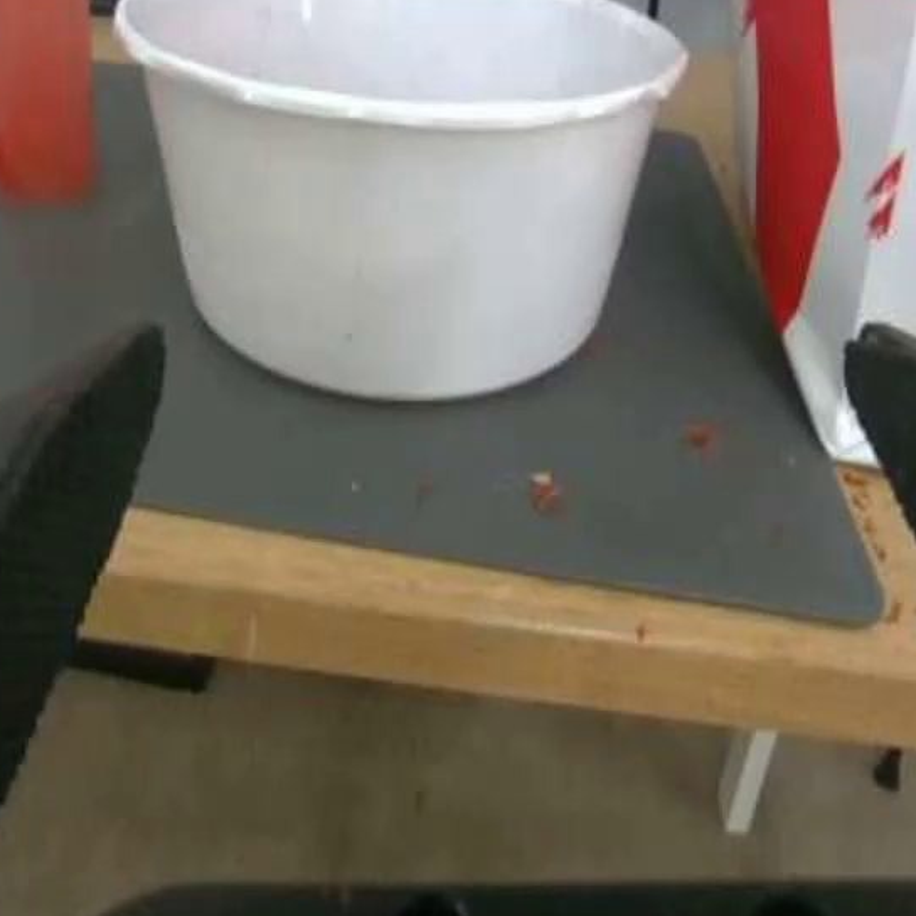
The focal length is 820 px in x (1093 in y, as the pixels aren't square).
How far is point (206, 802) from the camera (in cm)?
111.5
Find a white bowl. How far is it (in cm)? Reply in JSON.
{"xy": [401, 142], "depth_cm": 25.0}
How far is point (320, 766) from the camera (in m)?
1.175
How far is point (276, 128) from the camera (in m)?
0.258
